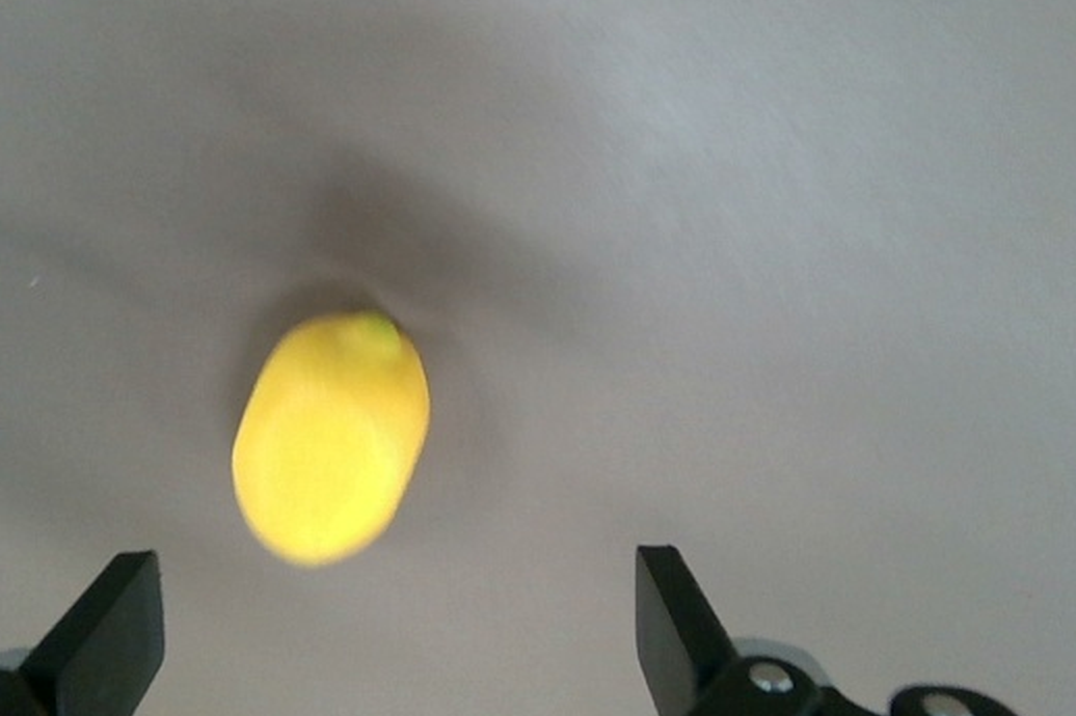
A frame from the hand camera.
- object length the lemon: 85 mm.
- width of the lemon: 56 mm.
- measured depth of the lemon: 244 mm.
